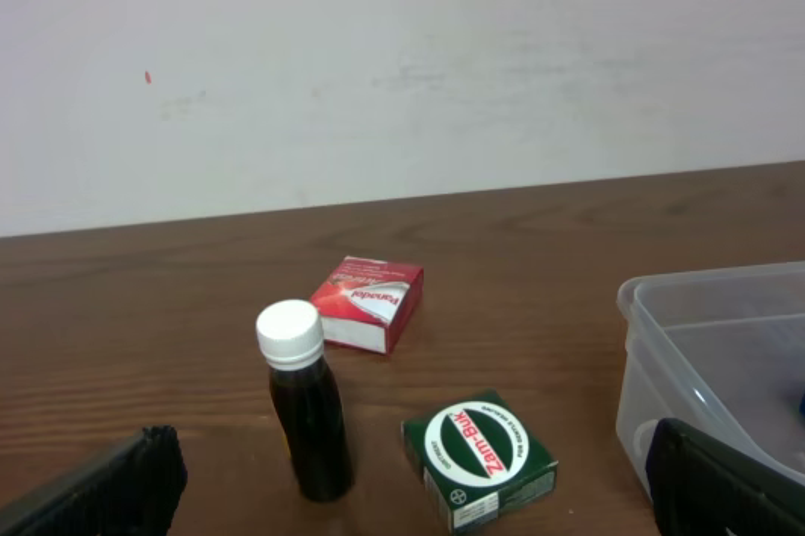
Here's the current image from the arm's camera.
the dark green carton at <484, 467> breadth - 6.2 cm
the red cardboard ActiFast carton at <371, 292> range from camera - 37.8 cm
